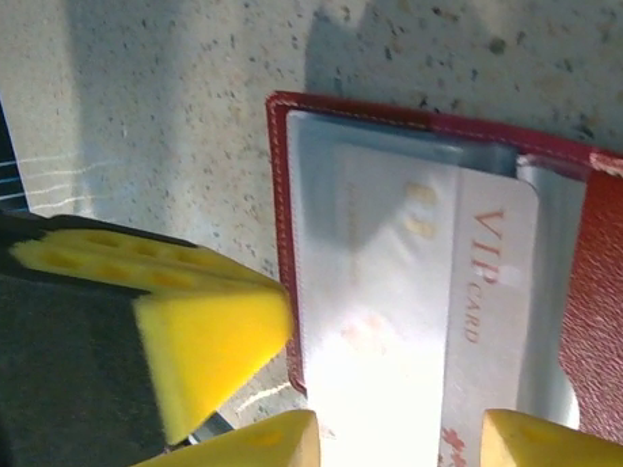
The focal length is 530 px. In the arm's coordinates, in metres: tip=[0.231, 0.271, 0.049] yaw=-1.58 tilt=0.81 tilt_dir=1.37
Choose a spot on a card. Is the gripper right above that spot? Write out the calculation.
Card: at (424, 315)
Spot straight below the gripper: (499, 370)
Gap right in the image ~ -0.019 m
Gap up in the image ~ 0.008 m
Image right, in the arm's axes = (cos(yaw), sin(yaw)) = (cos(-1.58), sin(-1.58)) = (-0.009, -1.000)
Image up, in the arm's axes = (-sin(yaw), cos(yaw)) = (1.000, -0.009)
Move = gap right * image right + gap up * image up = -0.019 * (-0.009, -1.000) + 0.008 * (1.000, -0.009) = (0.008, 0.019) m
Target = tip + move = (0.231, 0.271) + (0.008, 0.019) = (0.239, 0.290) m
Distance to move = sqrt(0.008**2 + 0.019**2) = 0.021 m
Lined up (within 0.02 m)? 0.021 >= 0.02, so no
